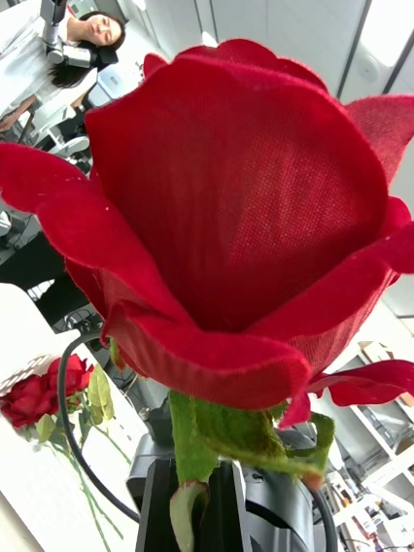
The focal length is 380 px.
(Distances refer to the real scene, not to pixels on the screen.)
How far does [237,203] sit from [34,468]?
0.633 metres

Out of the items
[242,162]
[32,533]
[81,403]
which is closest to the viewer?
[242,162]

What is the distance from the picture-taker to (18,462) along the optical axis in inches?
21.50

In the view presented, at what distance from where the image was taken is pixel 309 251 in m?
0.083

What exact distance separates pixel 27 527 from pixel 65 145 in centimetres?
209.3

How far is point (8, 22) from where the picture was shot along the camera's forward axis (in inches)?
70.99

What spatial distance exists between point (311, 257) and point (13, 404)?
62.3 centimetres

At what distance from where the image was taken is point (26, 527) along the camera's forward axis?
1.616ft

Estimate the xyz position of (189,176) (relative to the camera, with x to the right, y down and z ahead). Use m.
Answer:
(-0.004, -0.021, 0.080)

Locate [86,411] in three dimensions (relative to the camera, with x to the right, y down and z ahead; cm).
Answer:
(-20.1, 22.8, 62.9)

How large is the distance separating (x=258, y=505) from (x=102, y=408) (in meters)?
0.488

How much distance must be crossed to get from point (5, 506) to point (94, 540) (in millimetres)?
160

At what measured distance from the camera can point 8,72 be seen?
181.5cm

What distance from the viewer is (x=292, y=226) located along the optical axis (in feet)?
0.264

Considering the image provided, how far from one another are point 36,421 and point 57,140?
2082 mm

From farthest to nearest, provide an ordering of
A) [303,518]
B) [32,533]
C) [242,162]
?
1. [32,533]
2. [303,518]
3. [242,162]

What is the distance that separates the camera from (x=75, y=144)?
7.136 ft

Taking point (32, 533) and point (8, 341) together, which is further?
point (8, 341)

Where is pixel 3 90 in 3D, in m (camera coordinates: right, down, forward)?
(-1.010, -0.921, 1.854)

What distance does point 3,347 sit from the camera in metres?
0.705

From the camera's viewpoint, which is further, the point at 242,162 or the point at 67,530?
the point at 67,530

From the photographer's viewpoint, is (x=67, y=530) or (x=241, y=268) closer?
(x=241, y=268)

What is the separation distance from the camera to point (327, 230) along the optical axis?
3.21 inches
